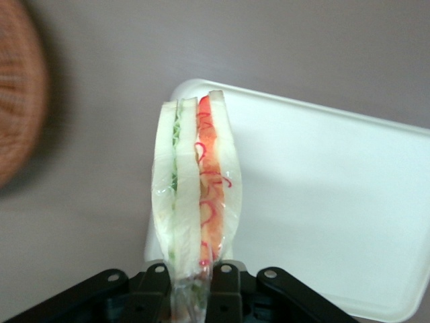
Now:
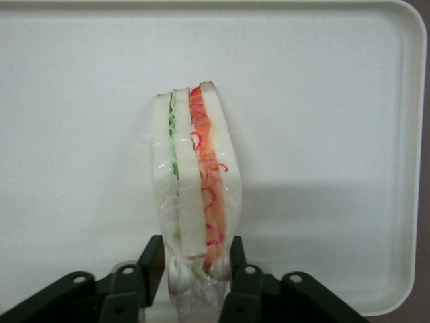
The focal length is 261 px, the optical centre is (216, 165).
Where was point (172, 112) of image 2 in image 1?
moved
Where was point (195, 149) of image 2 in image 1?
moved
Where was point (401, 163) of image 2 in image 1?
out of view
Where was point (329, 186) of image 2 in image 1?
[380, 237]
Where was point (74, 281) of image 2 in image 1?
on the gripper
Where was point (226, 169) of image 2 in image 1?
moved
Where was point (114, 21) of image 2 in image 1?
[281, 106]
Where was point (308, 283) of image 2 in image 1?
on the gripper
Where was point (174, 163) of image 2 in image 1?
moved
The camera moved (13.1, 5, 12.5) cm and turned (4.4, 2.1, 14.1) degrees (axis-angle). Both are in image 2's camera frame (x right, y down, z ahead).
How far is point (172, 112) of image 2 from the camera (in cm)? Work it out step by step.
Match in image 1: it moved, so can't triangulate
Depth ≈ 17.4 cm
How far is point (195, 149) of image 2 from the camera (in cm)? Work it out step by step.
Match in image 1: it moved, so can't triangulate
Depth ≈ 14.7 cm
